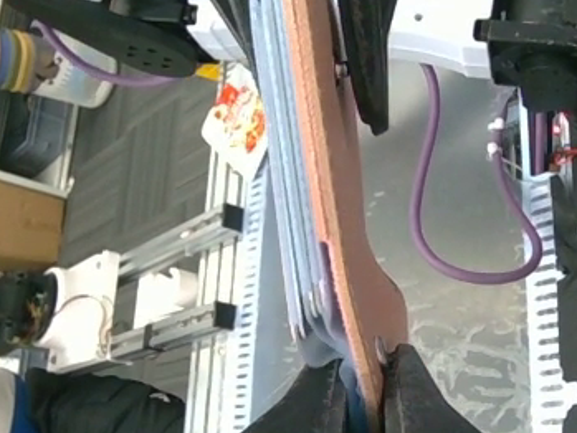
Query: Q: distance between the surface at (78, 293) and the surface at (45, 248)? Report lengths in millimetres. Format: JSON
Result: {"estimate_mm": 2827}
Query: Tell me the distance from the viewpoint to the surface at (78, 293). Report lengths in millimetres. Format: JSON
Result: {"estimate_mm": 986}
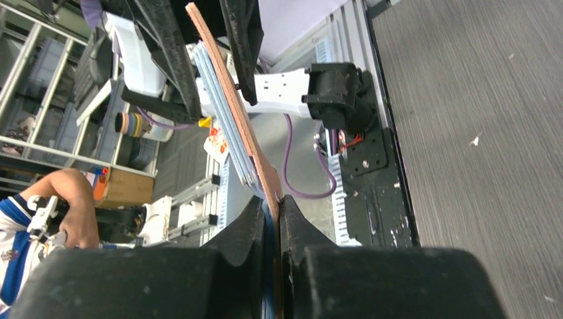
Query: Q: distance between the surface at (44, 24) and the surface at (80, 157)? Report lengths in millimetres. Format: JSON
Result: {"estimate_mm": 1548}
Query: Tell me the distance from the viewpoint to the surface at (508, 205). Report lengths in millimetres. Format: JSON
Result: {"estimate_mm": 335}
